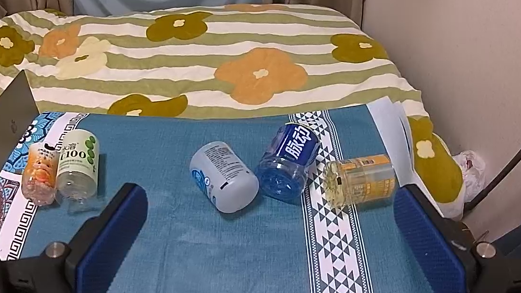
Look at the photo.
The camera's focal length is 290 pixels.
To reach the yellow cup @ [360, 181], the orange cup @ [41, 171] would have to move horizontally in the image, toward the right.
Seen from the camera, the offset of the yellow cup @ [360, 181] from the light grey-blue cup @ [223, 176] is 16.4 centimeters to the right, 1.0 centimeters down and 0.4 centimeters forward.
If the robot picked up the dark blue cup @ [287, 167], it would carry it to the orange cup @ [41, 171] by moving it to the left in the frame.
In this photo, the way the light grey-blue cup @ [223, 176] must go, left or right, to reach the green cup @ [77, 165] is left.
